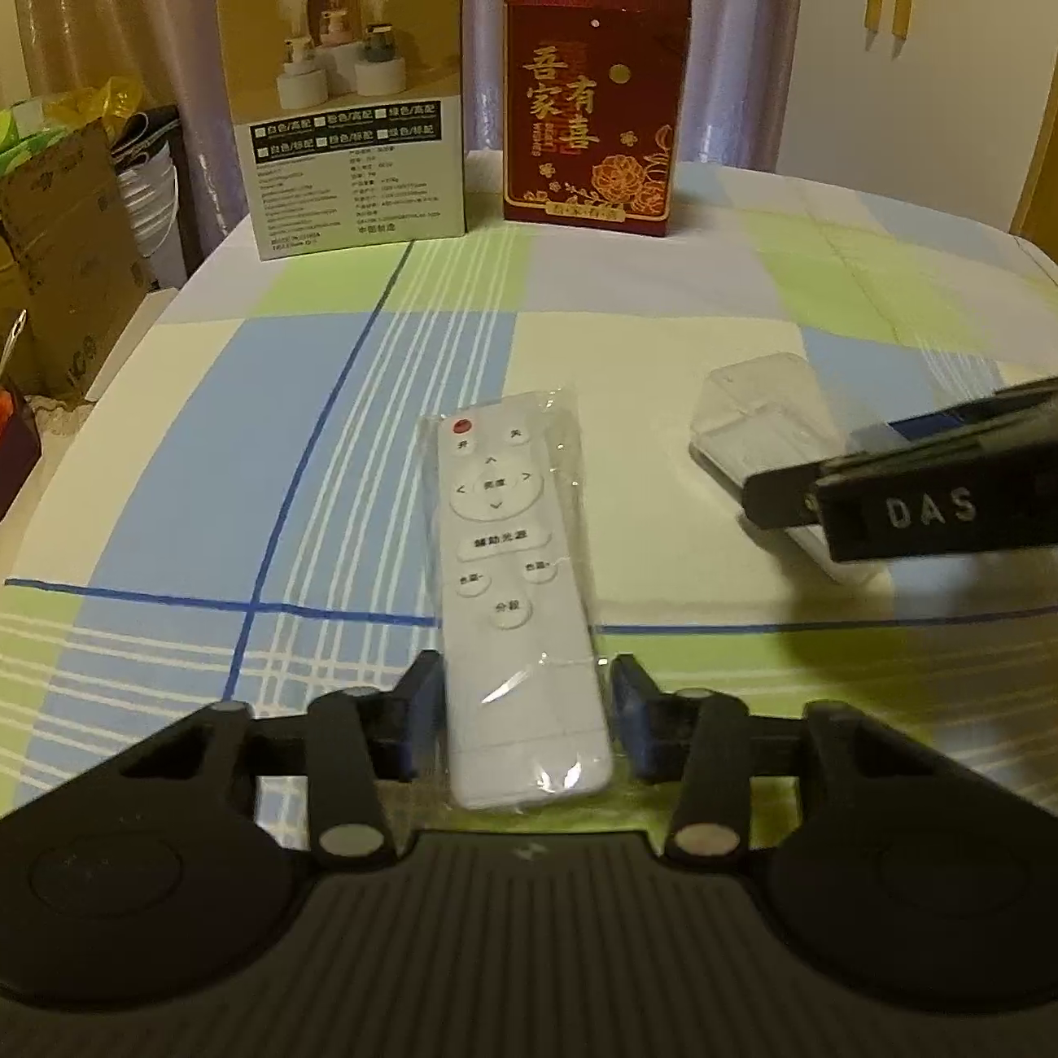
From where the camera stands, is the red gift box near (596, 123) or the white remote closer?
The white remote.
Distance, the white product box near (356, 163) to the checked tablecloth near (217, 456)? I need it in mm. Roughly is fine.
Approximately 190 millimetres.
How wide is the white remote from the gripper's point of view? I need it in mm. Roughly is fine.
Approximately 42 millimetres.
